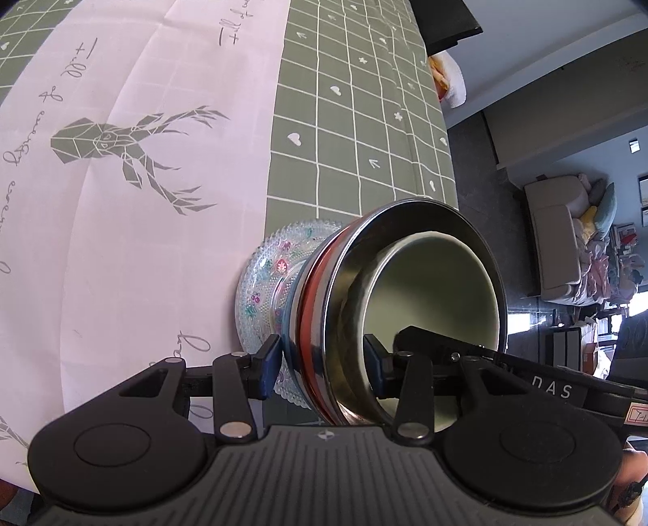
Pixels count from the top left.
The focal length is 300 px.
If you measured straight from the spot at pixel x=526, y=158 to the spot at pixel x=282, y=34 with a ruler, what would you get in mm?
Approximately 2392mm

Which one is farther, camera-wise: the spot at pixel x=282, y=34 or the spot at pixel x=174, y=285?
The spot at pixel x=282, y=34

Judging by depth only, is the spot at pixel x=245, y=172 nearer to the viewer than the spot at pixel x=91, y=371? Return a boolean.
False

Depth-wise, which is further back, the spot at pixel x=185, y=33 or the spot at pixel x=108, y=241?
The spot at pixel x=185, y=33

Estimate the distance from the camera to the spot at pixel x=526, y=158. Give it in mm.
Approximately 1908mm

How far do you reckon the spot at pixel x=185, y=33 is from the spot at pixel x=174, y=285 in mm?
Approximately 280mm

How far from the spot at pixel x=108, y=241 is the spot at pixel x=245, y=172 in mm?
Approximately 127mm

